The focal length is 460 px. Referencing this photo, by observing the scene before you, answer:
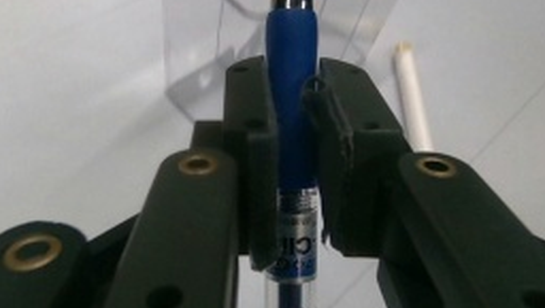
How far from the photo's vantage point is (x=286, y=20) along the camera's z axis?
0.103 meters

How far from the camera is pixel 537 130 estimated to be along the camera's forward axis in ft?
0.993

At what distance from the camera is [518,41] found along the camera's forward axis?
0.348 meters

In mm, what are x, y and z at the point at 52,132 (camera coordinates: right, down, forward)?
(-117, -11, 240)

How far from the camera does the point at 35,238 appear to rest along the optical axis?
2.59 inches

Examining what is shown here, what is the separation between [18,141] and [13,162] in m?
0.013

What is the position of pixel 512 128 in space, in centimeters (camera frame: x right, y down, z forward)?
(15.3, -1.7, 29.9)

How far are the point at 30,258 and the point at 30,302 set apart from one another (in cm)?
1.0

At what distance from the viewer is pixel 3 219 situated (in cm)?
21.2

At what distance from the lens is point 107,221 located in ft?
0.724

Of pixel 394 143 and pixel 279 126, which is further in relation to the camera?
pixel 279 126

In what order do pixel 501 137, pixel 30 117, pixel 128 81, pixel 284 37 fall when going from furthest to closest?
pixel 501 137 > pixel 128 81 > pixel 30 117 > pixel 284 37

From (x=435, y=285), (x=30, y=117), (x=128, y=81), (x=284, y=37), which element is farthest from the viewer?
(x=128, y=81)

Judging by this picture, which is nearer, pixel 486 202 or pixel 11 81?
pixel 486 202

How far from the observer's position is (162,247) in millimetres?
61

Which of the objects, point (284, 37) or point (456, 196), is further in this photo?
point (284, 37)

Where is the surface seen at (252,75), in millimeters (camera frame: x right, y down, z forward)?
(-5, -18, 105)

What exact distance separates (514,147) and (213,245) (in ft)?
0.914

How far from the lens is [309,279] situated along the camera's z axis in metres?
0.108

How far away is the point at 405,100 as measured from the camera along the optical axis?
0.293 m

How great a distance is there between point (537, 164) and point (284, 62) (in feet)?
0.802

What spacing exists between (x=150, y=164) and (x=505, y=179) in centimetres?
20.6
